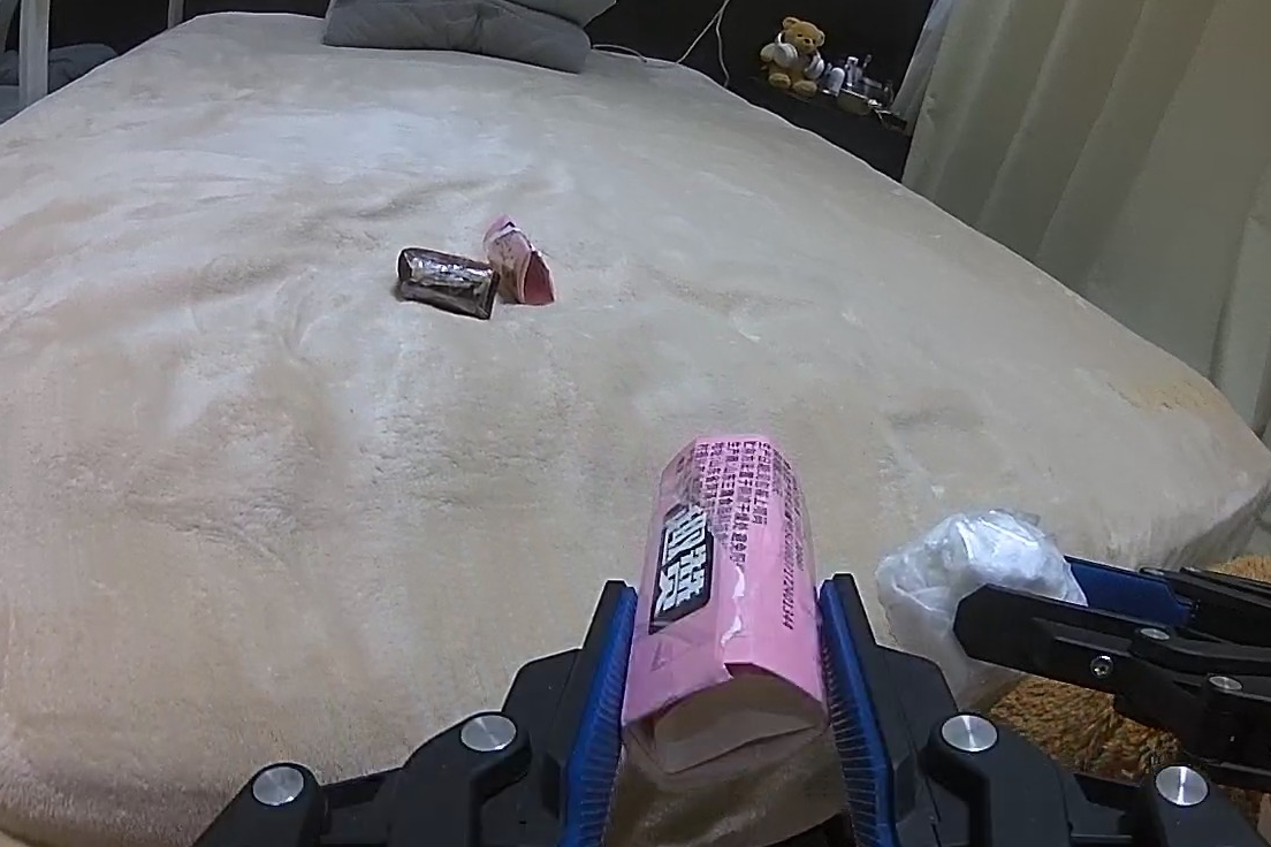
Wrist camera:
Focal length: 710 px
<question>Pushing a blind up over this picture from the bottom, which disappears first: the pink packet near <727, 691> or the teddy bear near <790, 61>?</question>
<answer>The pink packet.</answer>
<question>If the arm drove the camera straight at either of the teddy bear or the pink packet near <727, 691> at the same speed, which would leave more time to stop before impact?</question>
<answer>The teddy bear.</answer>
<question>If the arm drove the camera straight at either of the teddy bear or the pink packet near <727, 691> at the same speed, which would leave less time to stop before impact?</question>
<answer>The pink packet.</answer>
